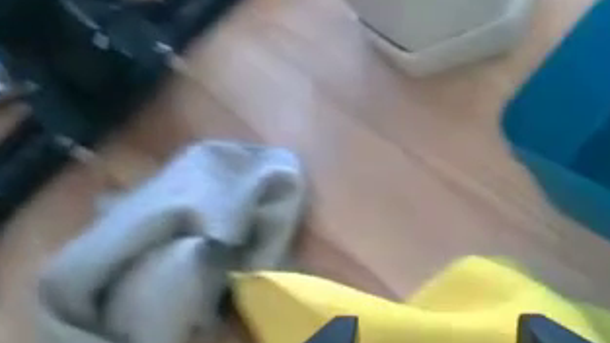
[request] I want to know how far the point at [472, 110] is from the camera.
[reply] Its depth is about 39.9 centimetres.
[request] How far away does the point at [322, 43] sit from the point where this was shot?
[reply] The depth is 50.6 centimetres.
[request] closest to cam between the point at [297, 127] and the point at [151, 232]?
[reply] That would be the point at [151, 232].
[request] What depth would a depth sensor at the camera report for the point at [455, 127]?
[reply] About 39.7 centimetres.
[request] Does the camera see the point at [100, 264] from a shorter distance than the point at [466, 340]? Reply YES or NO.
[reply] NO
